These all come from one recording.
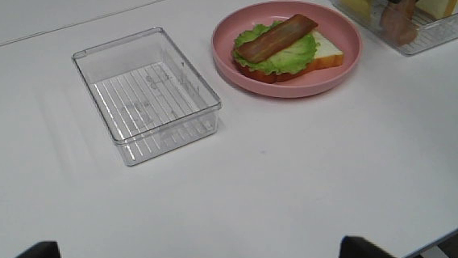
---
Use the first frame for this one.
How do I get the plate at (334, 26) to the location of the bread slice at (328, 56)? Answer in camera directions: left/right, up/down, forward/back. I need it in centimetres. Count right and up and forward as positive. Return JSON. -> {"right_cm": -2.6, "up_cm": -5.7, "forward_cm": -4.9}
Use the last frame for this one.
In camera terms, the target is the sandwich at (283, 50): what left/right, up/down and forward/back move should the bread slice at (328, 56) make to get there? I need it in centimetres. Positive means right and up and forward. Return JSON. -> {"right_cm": -5.9, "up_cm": 1.0, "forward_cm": 0.6}
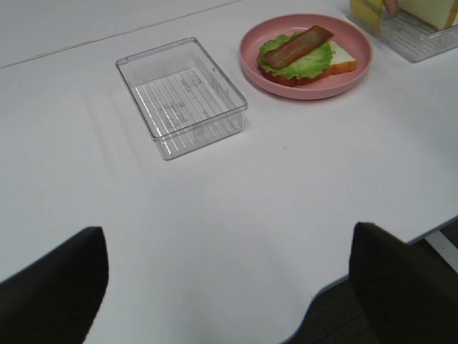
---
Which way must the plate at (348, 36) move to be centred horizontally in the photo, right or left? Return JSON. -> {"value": "left"}
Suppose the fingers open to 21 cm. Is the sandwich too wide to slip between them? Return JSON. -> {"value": false}
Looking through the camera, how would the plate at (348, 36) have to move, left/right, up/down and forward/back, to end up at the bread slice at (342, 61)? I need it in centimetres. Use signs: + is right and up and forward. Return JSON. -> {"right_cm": -2.6, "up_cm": -5.4, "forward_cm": -4.7}
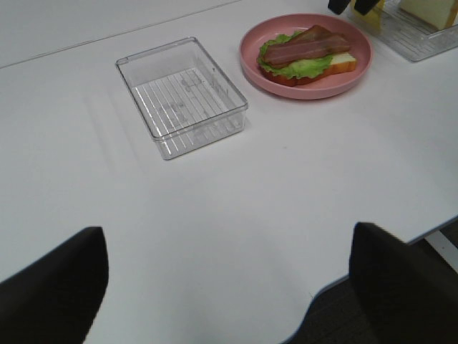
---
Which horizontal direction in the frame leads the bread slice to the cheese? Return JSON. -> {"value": "right"}
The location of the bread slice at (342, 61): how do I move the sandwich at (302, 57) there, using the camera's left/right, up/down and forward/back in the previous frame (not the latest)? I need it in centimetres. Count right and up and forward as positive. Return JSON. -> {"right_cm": 6.0, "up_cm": -0.7, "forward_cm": -0.4}
